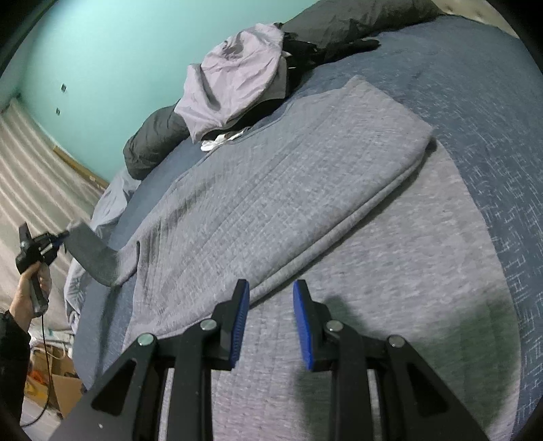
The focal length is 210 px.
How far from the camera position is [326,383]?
0.10m

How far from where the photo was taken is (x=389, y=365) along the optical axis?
0.179ft

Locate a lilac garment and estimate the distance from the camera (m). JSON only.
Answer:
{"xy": [234, 78], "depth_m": 0.437}

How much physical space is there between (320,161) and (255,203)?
0.279 feet

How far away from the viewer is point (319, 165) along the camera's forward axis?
0.20 m

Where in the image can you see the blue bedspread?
(492, 102)

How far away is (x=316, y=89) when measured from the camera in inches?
14.60

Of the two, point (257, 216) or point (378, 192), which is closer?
point (378, 192)

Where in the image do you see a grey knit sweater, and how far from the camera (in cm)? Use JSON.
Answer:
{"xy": [288, 176], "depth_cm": 22.0}

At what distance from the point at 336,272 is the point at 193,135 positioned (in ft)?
1.65

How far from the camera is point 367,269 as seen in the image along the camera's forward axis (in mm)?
130

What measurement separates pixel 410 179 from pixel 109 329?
0.63m

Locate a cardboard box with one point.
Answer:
[58,383]

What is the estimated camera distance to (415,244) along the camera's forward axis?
117 mm

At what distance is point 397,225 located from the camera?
13.2 centimetres

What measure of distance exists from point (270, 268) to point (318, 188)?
0.08 metres

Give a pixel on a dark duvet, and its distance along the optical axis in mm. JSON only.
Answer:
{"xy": [153, 142], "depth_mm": 825}

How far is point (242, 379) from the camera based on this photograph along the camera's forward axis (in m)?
0.13

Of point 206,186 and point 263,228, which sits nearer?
point 263,228

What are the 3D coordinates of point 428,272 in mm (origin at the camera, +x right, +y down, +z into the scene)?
(95, 27, 102)

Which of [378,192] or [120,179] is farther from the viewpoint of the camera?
[120,179]

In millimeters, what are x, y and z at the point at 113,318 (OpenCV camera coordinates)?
(-381, 211, 357)
